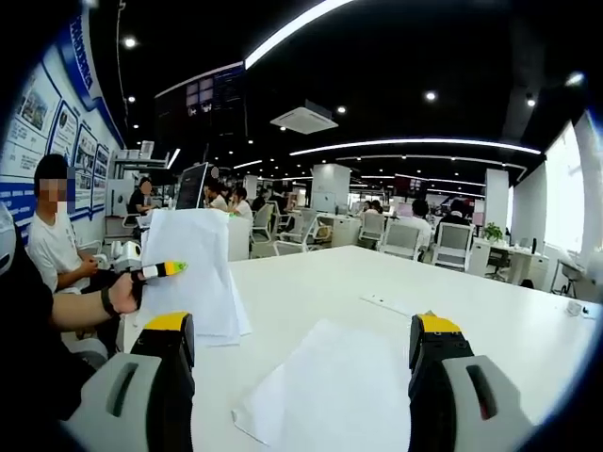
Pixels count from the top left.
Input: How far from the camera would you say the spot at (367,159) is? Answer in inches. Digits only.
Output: 202.3
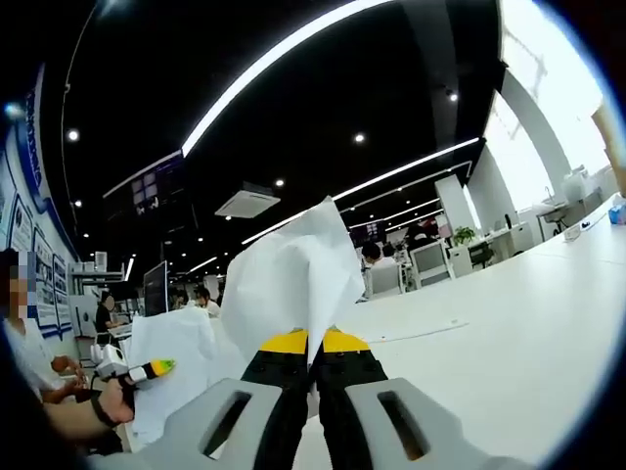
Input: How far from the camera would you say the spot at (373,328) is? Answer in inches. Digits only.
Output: 23.5
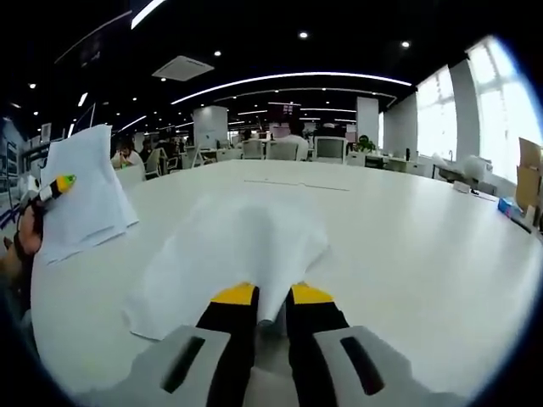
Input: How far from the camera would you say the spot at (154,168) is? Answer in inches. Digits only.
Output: 90.6
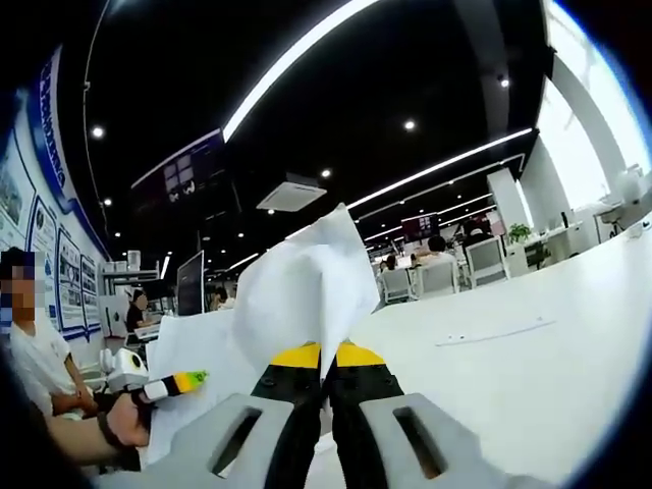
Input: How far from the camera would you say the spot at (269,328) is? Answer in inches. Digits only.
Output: 6.3
